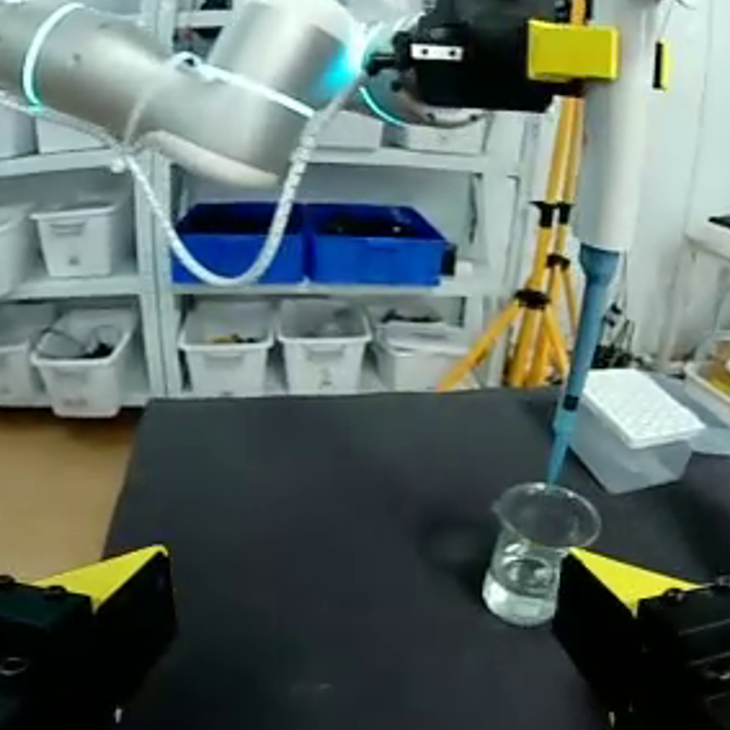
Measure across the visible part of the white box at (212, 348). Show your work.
Actual size ≈ 30.0 cm
Endpoints: (179, 348), (272, 348)
Size in pixels = 272 - 179 = 93 px
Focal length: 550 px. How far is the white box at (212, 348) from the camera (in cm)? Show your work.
Depth = focal length * actual size / size in pixels = 550 * 30.0 / 93 = 177.4 cm
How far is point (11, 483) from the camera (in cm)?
142.9
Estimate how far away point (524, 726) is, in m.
0.262
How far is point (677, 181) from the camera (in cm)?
231.3
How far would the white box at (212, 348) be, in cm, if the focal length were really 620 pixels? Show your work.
Depth = focal length * actual size / size in pixels = 620 * 30.0 / 93 = 200.0 cm
